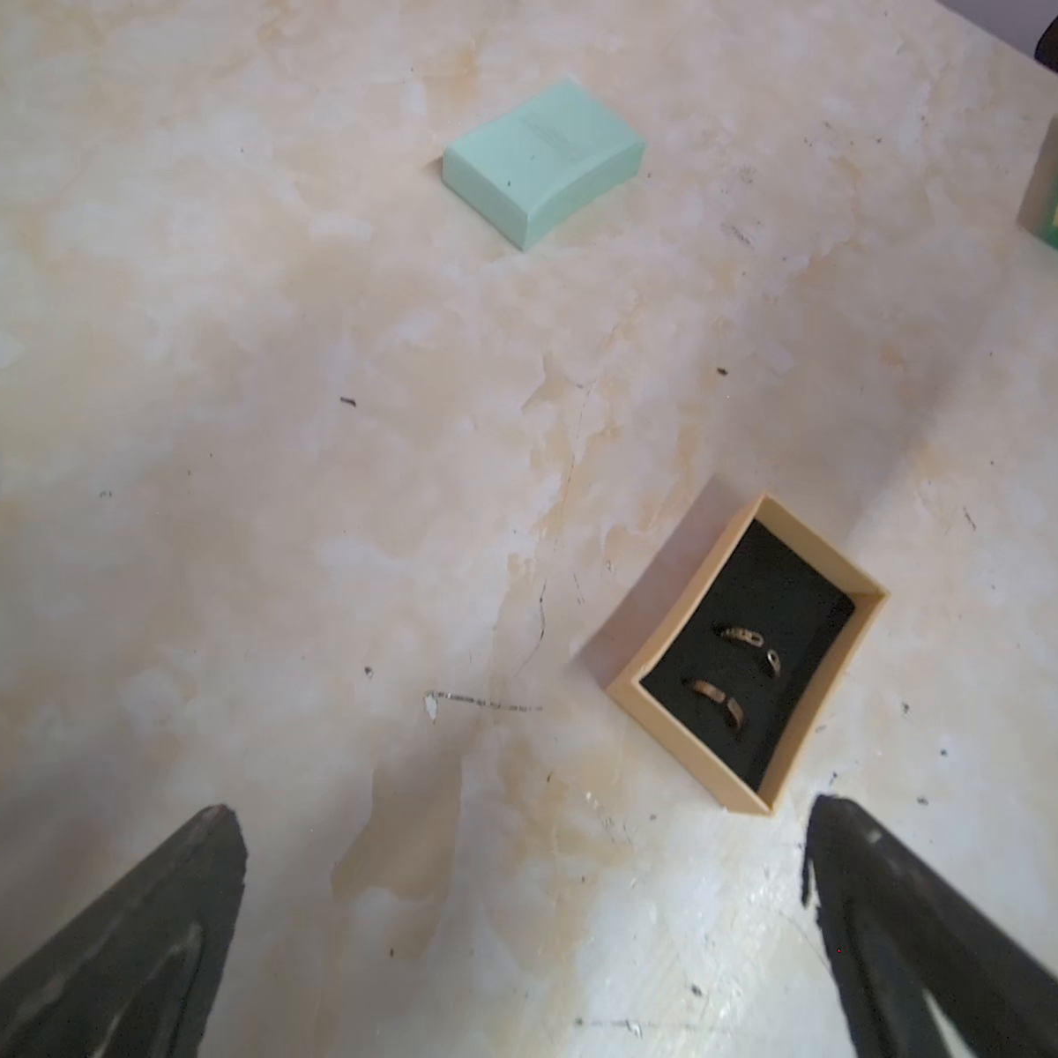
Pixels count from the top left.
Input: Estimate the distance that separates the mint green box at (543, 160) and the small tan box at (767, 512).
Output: 168mm
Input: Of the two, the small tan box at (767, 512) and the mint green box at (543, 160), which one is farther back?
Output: The mint green box
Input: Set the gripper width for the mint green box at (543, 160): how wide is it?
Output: 50mm
